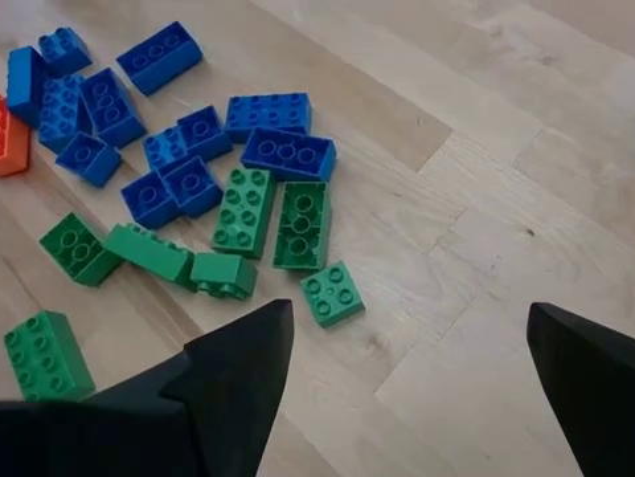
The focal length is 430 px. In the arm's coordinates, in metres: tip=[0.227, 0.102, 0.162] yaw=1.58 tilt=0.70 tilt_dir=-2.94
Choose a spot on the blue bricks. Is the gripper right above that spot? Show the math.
Blue bricks: at (269, 114)
Where the gripper would land: (434, 356)
Gap right in the picture ≈ -0.121 m
Gap up in the picture ≈ 0.181 m
Picture right, in the arm's axes = (cos(yaw), sin(yaw)) = (cos(1.58), sin(1.58)) = (-0.009, 1.000)
Picture up, in the arm's axes = (-sin(yaw), cos(yaw)) = (-1.000, -0.009)
Move = gap right × picture right + gap up × picture up = -0.121 × (-0.009, 1.000) + 0.181 × (-1.000, -0.009) = (-0.180, -0.123) m
Target = tip + move = (0.227, 0.102) + (-0.180, -0.123) = (0.047, -0.021) m
Distance to move = √((-0.180)² + (-0.123)²) = 0.218 m
Lined up (within 0.02 m)? 0.218 ≥ 0.02, so no
